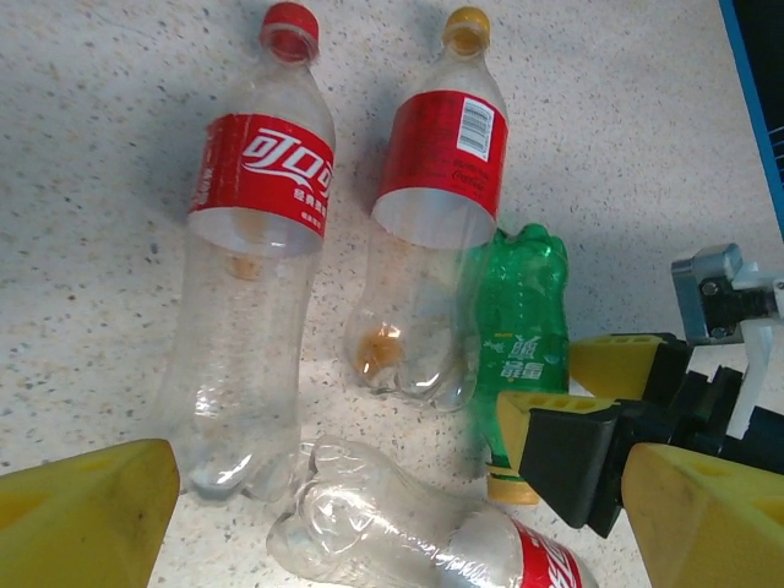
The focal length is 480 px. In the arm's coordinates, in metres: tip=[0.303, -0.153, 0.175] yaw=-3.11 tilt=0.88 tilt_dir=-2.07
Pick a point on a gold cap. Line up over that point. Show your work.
Gold cap: at (467, 21)
Going straight down, the gripper lands at: (255, 442)
Error right in the picture: about 0.115 m
Error up in the picture: about 0.255 m
Picture right, in the arm's axes = (cos(yaw), sin(yaw)) = (cos(-3.11), sin(-3.11)) = (-1.000, -0.032)
Picture up, in the arm's axes = (-sin(yaw), cos(yaw)) = (0.032, -1.000)
Move = error right * picture right + error up * picture up = 0.115 * (-1.000, -0.032) + 0.255 * (0.032, -1.000) = (-0.107, -0.259) m
New position = tip + move = (0.303, -0.153) + (-0.107, -0.259) = (0.196, -0.412) m
Distance to move = sqrt((-0.107)^2 + (-0.259)^2) = 0.280 m
Lined up already (within 0.02 m)? 0.280 >= 0.02, so no
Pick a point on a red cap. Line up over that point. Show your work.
Red cap: at (292, 18)
Going straight down, the gripper lands at: (255, 442)
Error right in the picture: about 0.005 m
Error up in the picture: about 0.208 m
Picture right, in the arm's axes = (cos(yaw), sin(yaw)) = (cos(-3.11), sin(-3.11)) = (-1.000, -0.032)
Picture up, in the arm's axes = (-sin(yaw), cos(yaw)) = (0.032, -1.000)
Move = error right * picture right + error up * picture up = 0.005 * (-1.000, -0.032) + 0.208 * (0.032, -1.000) = (0.002, -0.208) m
New position = tip + move = (0.303, -0.153) + (0.002, -0.208) = (0.305, -0.361) m
Distance to move = sqrt(0.002^2 + (-0.208)^2) = 0.208 m
Lined up already (within 0.02 m)? 0.208 >= 0.02, so no
